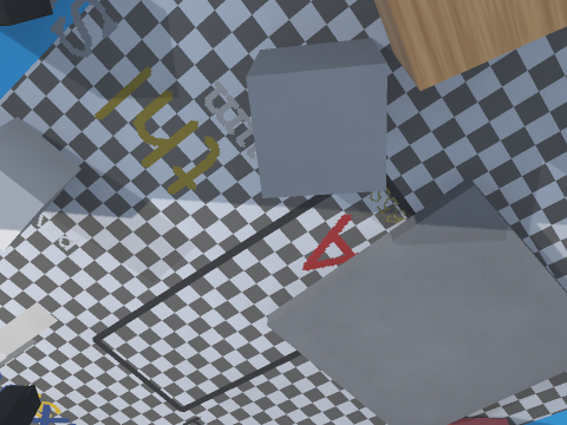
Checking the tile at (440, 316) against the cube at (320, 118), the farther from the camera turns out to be the tile.
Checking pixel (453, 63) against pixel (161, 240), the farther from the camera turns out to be pixel (161, 240).
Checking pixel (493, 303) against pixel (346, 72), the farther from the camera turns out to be pixel (493, 303).
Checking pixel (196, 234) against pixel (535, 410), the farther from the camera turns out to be pixel (535, 410).
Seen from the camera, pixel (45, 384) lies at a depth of twenty-five centimetres.
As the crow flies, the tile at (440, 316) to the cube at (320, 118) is eleven centimetres.
